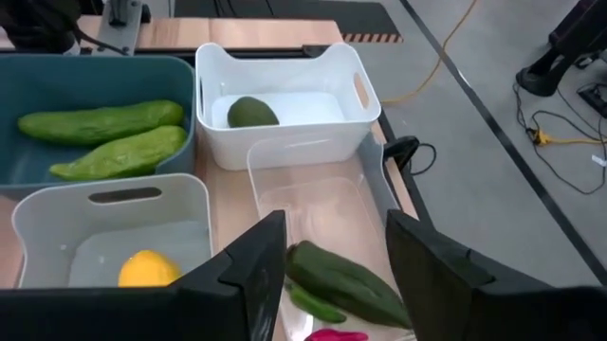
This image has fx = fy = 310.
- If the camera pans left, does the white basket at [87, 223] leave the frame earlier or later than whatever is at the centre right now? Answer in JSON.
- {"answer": "later"}
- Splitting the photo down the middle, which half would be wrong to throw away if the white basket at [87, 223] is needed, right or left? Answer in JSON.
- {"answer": "left"}
